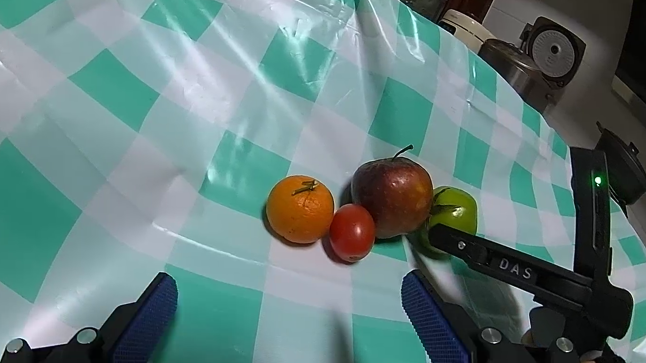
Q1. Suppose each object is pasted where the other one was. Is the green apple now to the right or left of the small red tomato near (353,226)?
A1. left

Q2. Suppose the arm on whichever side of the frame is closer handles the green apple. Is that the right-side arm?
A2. yes

